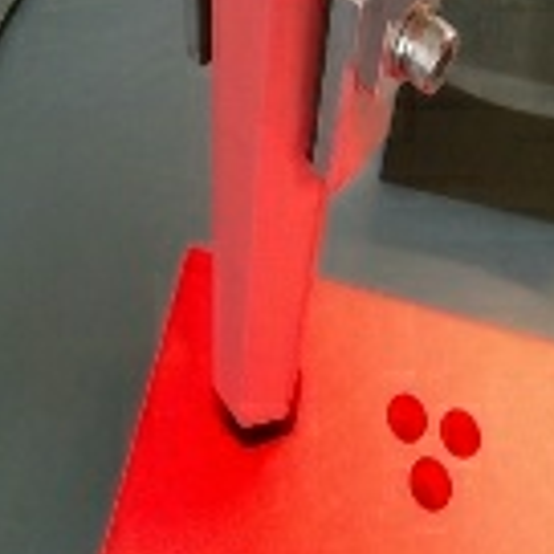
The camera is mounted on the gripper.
- What is the distance between the camera and the spot at x=103, y=454, in millimetres? Roughly is fine. Reply in plain English.
- Roughly 281 mm.
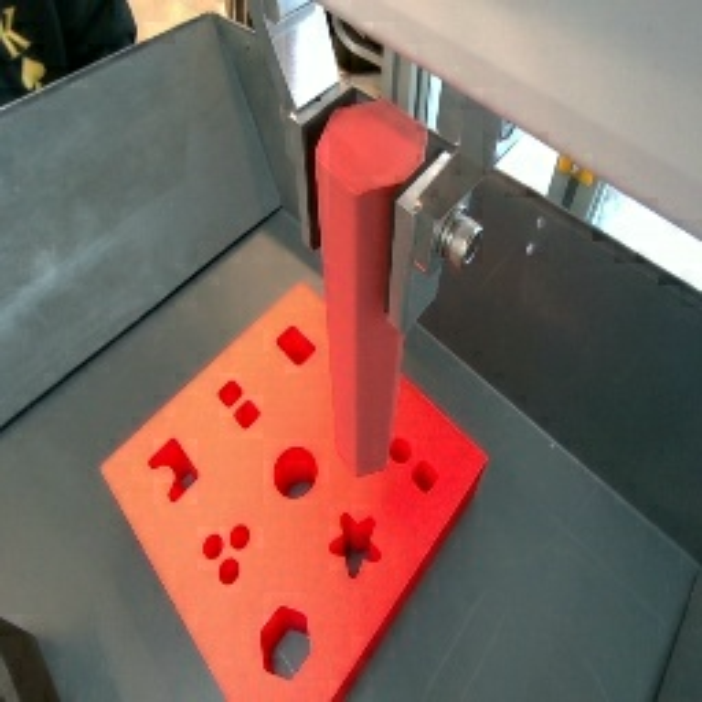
- What is the distance between the camera and the spot at x=527, y=341, in millimetres? Roughly is fine. Reply in plain English.
- Roughly 384 mm.
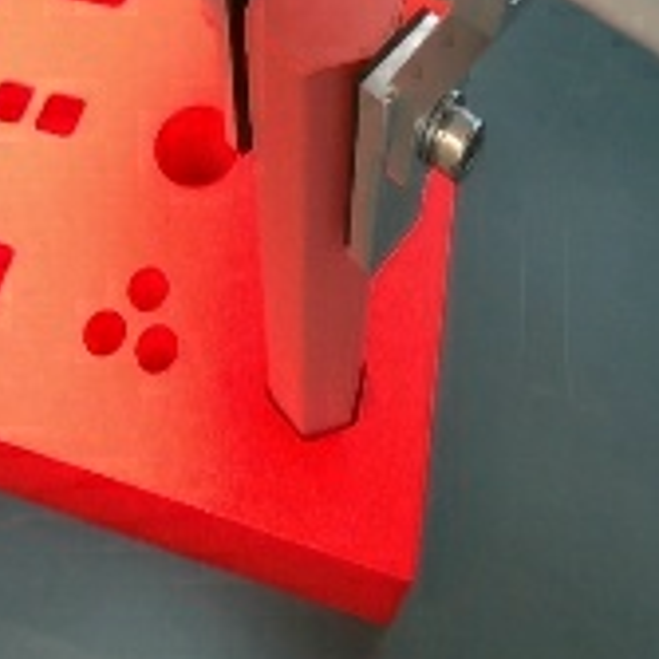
- What is the distance between the camera and the spot at x=522, y=325, in millimetres? Roughly is fine. Reply in plain English.
- Roughly 287 mm.
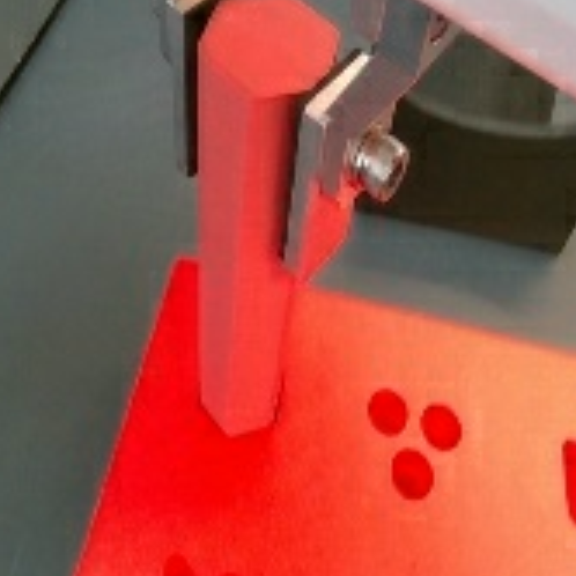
- What is the distance between the camera and the spot at x=463, y=536, in millimetres? Roughly is fine. Reply in plain English.
- Roughly 190 mm.
